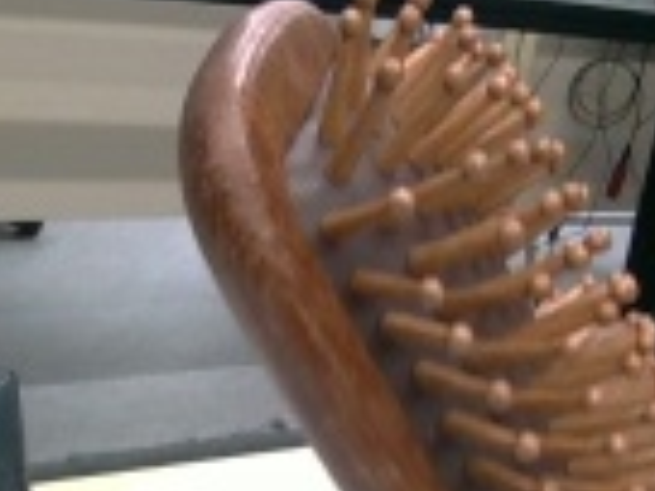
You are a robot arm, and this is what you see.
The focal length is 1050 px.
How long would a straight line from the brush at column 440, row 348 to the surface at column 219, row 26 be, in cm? Looks like 129.3cm.
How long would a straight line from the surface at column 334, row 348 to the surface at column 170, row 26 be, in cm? Looks like 126.9cm.
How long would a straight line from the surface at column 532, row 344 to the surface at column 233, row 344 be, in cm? Looks like 172.0cm.
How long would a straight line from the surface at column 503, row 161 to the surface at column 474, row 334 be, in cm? Looks like 2.2cm.
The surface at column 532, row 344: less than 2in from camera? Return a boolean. false
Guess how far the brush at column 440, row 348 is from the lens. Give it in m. Estimated at 0.105m.
